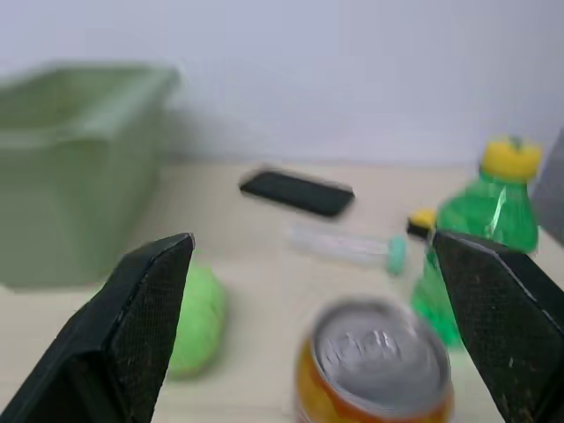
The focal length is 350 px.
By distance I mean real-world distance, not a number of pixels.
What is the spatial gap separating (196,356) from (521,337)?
22.3 centimetres

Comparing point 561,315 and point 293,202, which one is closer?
point 561,315

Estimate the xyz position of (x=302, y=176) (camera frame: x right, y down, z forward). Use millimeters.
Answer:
(40, -55, 554)

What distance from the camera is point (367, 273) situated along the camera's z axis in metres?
0.36

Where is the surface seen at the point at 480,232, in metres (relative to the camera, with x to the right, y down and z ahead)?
(0.139, 0.015, 0.235)

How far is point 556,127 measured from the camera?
0.58m

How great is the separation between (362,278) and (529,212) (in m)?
0.16

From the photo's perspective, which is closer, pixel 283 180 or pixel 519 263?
pixel 519 263

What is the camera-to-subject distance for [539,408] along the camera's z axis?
0.06 meters

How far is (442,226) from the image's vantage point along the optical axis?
0.26m

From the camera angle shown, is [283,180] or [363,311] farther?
[283,180]

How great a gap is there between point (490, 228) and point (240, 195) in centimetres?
33.9

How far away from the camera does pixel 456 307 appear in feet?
0.29

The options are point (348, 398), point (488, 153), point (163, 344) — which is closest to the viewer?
point (163, 344)

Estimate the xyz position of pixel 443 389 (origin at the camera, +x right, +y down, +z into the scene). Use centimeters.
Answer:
(7.0, 7.6, 14.5)

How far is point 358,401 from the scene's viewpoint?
13.6 centimetres

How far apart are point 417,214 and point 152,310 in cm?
40.5

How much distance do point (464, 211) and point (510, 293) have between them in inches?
7.71

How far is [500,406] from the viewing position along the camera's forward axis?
7.1cm

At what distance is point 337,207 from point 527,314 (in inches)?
15.64

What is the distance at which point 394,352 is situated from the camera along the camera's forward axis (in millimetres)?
156

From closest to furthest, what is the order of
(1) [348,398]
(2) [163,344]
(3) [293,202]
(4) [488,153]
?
1. (2) [163,344]
2. (1) [348,398]
3. (4) [488,153]
4. (3) [293,202]

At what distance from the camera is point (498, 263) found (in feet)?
0.24
